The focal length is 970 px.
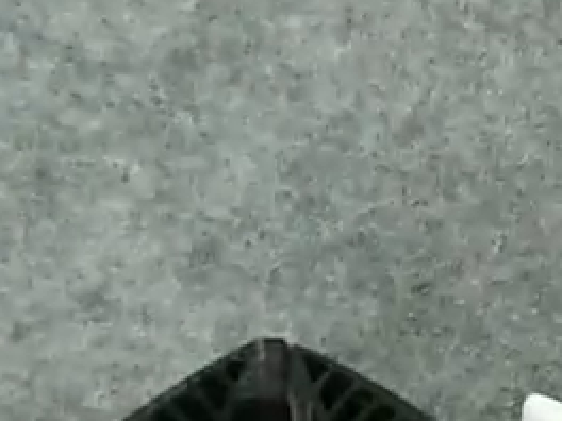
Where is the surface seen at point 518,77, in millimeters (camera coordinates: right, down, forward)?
(37, -21, 150)

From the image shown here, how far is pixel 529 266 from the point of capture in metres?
0.150

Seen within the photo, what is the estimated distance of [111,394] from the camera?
0.146m

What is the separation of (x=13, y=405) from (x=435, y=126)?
0.248 ft

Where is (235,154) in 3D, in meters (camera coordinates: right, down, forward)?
(-0.007, -0.009, 0.148)

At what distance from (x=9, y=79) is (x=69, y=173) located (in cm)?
1.6

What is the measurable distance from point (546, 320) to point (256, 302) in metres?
0.045

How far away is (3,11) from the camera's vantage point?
146 mm

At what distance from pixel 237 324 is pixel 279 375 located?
2.8 cm

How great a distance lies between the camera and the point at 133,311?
14.6cm

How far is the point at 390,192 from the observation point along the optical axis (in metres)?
0.149

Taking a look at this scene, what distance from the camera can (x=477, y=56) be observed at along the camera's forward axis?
15.0 cm

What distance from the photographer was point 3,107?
5.74 inches

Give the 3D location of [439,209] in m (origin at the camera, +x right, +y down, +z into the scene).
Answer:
(0.025, 0.000, 0.149)

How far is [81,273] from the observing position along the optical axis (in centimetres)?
14.6

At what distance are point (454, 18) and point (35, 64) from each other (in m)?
0.064

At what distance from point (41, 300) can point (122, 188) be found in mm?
20

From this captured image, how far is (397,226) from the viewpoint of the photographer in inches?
5.86
